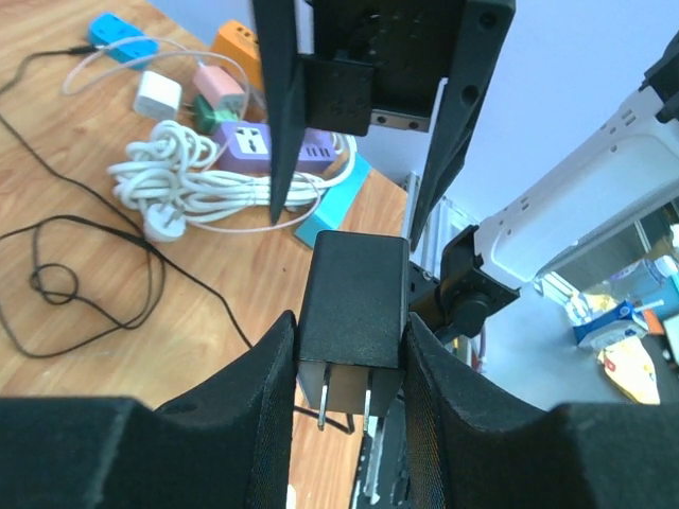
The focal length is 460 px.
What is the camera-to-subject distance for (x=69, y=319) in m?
0.344

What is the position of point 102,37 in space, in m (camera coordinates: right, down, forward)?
(-0.256, -0.235, 0.502)

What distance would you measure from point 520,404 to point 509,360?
0.616 m

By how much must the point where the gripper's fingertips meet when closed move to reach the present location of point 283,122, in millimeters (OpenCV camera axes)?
(-33, -87, 86)

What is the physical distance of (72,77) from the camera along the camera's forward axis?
0.470 metres

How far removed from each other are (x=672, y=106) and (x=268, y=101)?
0.273m

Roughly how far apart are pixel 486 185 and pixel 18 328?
26.21 inches

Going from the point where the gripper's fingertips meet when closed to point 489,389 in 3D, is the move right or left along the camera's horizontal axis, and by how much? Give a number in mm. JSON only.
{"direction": "right", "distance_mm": 23}

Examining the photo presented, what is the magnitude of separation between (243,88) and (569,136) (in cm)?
47.9

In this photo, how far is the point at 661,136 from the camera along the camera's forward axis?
0.316m

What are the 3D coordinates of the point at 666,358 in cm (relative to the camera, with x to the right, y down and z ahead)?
(244.0, 77.8, 329.0)

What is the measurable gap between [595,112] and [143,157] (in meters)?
0.602

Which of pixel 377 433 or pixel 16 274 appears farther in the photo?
pixel 377 433

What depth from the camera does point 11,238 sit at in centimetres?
35.2

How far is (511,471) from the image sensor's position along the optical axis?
0.158ft

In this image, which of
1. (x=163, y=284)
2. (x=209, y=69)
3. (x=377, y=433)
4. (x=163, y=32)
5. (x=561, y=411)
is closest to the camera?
(x=561, y=411)

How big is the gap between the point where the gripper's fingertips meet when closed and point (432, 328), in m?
0.367

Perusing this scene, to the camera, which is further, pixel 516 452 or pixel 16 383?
pixel 16 383

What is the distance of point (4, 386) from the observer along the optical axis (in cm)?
30.0

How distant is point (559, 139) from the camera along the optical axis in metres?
0.684

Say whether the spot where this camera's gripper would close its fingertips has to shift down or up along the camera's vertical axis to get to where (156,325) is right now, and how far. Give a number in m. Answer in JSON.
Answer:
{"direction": "down", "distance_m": 0.038}

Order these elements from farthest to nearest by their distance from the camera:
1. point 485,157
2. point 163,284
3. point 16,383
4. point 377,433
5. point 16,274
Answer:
1. point 485,157
2. point 377,433
3. point 163,284
4. point 16,274
5. point 16,383

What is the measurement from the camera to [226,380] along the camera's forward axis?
0.089 metres

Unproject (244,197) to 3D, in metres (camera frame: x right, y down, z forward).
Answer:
(-0.097, -0.058, 0.476)

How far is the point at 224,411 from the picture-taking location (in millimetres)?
70

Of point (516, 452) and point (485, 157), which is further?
point (485, 157)

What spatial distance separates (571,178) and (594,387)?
0.523m
